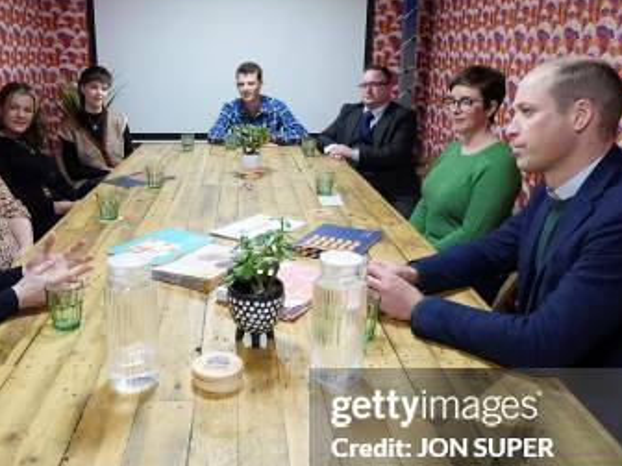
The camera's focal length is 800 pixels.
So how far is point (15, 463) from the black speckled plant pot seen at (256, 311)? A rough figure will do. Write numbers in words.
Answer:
forty-nine centimetres
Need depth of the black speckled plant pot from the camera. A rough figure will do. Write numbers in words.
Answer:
one hundred forty-one centimetres
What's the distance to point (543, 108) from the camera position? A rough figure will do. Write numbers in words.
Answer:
one hundred sixty-one centimetres
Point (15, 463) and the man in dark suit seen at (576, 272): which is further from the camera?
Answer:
the man in dark suit seen at (576, 272)
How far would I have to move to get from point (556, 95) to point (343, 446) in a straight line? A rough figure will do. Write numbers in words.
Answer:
eighty-nine centimetres
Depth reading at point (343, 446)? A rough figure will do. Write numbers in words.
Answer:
one hundred eighteen centimetres
